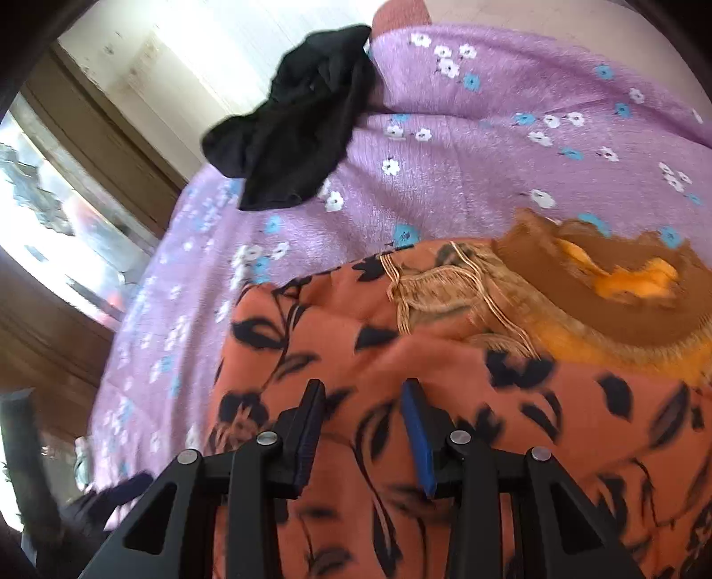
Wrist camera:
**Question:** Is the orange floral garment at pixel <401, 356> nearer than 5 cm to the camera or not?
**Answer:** no

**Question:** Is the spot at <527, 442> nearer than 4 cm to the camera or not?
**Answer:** no

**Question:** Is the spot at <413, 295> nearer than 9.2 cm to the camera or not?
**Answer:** no

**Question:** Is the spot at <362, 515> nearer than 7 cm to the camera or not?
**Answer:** no

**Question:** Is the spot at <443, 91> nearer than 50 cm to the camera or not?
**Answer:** yes

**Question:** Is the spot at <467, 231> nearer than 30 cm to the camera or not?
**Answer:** yes

